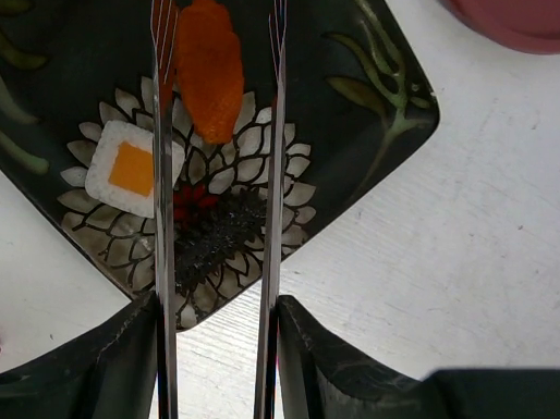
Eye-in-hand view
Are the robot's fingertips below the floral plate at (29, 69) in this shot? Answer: Yes.
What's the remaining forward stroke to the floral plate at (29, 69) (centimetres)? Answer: I'd say 11.7 centimetres.
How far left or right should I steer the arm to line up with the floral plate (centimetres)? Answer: I'd say 9.4 centimetres left.
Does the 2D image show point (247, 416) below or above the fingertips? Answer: In the 2D image, point (247, 416) is below the fingertips.
